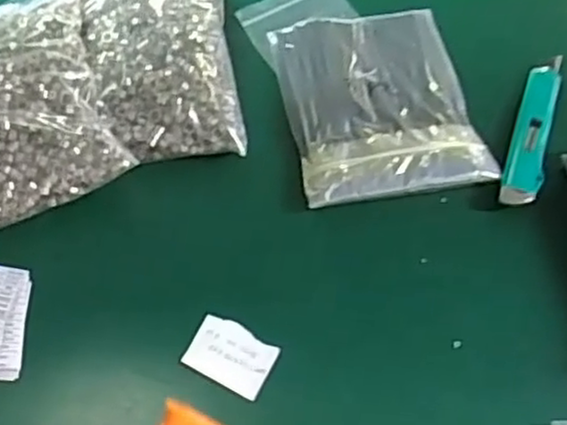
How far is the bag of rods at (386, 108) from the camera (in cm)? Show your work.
Opposite edges: (286, 117), (462, 89)
Physical span across the view ~ 14.8 cm
Span in the image = sqrt((462 - 286)**2 + (117 - 89)**2) = 178 px
Focal length ~ 710 px
Distance from the camera = focal length * physical span / span in the image = 710 * 14.8 / 178 = 59.0 cm
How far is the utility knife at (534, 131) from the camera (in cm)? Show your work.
Opposite edges: (546, 64), (516, 205)
Physical span across the view ~ 11.8 cm
Span in the image = sqrt((546 - 516)**2 + (205 - 64)**2) = 144 px
Distance from the camera = focal length * physical span / span in the image = 710 * 11.8 / 144 = 58.2 cm
